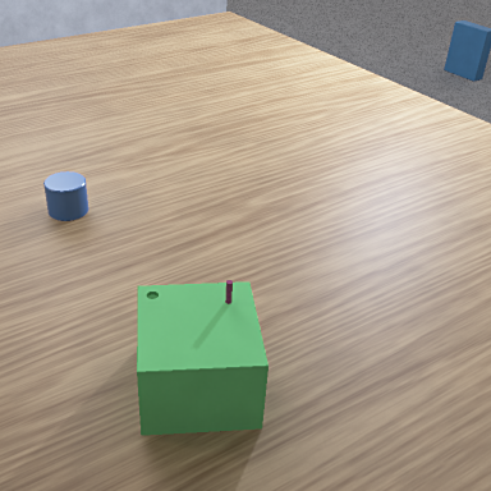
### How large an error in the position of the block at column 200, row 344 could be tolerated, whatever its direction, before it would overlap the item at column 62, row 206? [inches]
about 7.3 inches

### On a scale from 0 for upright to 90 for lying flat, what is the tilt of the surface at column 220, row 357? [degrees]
about 90 degrees

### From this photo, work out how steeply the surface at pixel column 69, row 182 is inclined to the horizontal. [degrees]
about 1 degree

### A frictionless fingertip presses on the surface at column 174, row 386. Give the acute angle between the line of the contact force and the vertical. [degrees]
about 90 degrees

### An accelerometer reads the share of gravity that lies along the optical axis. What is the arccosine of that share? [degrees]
about 55 degrees

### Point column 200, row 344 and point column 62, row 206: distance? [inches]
about 10.3 inches

